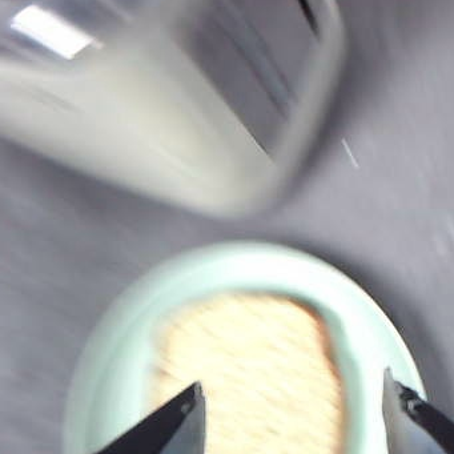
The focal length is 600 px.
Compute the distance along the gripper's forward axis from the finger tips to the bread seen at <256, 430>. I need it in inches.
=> 6.4in
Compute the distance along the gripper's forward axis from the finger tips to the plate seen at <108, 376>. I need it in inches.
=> 8.0in
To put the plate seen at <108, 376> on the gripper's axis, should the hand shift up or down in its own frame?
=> down
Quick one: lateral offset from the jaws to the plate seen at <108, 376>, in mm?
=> 111mm left
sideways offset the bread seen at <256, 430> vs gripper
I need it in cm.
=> 2.3cm left
